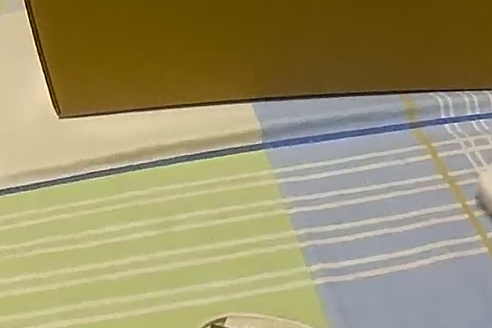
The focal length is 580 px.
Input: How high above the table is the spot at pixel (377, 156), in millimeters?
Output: It's 0 millimeters up.
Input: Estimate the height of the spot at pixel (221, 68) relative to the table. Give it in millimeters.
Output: Its height is 20 millimeters.
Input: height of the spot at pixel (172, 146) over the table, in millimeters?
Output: It's 0 millimeters up.
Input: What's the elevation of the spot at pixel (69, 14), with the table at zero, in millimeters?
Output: It's 54 millimeters up.
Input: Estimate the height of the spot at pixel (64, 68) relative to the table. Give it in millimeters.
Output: Its height is 28 millimeters.
